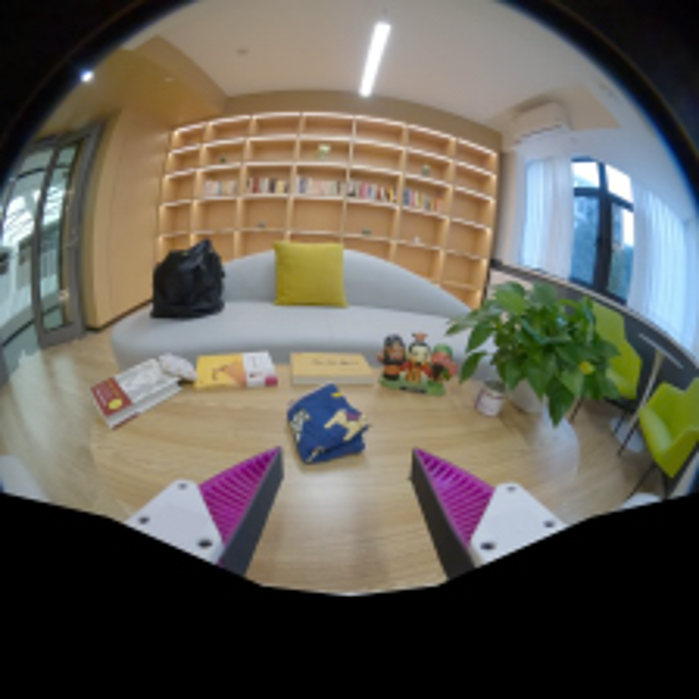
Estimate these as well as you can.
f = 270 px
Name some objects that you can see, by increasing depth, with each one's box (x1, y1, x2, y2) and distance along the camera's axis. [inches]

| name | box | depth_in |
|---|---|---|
| folded blue cloth | [287, 384, 368, 462] | 18.0 |
| red and white book | [90, 359, 181, 428] | 18.6 |
| green potted plant | [446, 281, 618, 424] | 19.3 |
| white jar | [474, 381, 506, 415] | 22.9 |
| colorful cartoon figurine | [431, 343, 459, 384] | 26.0 |
| colorful cartoon figurine | [406, 334, 431, 384] | 26.1 |
| colorful cartoon figurine | [378, 334, 406, 381] | 26.2 |
| yellow and white book | [290, 353, 378, 384] | 27.1 |
| black leather bag | [150, 240, 225, 318] | 40.1 |
| yellow pillow | [275, 240, 346, 306] | 57.4 |
| grey sofa | [112, 250, 468, 368] | 65.0 |
| wooden bookshelf | [156, 112, 499, 306] | 107.1 |

